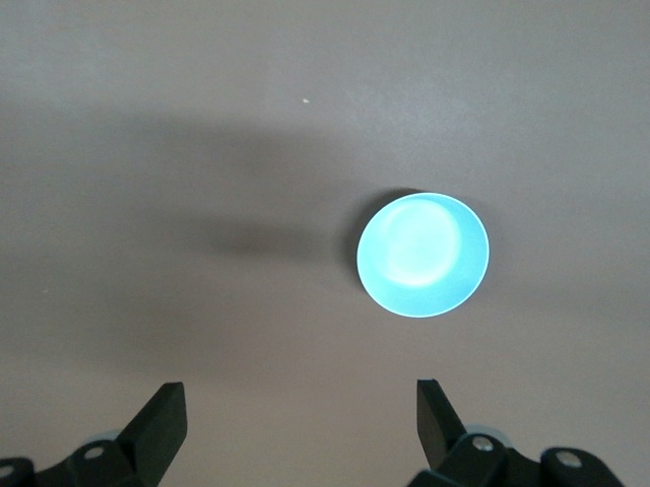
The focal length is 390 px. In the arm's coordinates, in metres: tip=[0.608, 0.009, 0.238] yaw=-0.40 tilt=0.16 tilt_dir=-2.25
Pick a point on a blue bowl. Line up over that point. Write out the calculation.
Blue bowl: at (423, 253)
Where the gripper would land: (324, 240)
Offset right in the image ≈ 0.097 m
Offset up in the image ≈ -0.012 m
Image right, in the arm's axes = (cos(yaw), sin(yaw)) = (cos(-0.40), sin(-0.40)) = (0.921, -0.389)
Image up, in the arm's axes = (-sin(yaw), cos(yaw)) = (0.389, 0.921)
Move = offset right * image right + offset up * image up = 0.097 * (0.921, -0.389) + (-0.012) * (0.389, 0.921) = (0.085, -0.049) m
New position = tip + move = (0.608, 0.009) + (0.085, -0.049) = (0.693, -0.040) m
Distance to move = sqrt(0.085^2 + (-0.049)^2) = 0.098 m
Lined up before the move (within 0.02 m)? 0.098 >= 0.02, so no
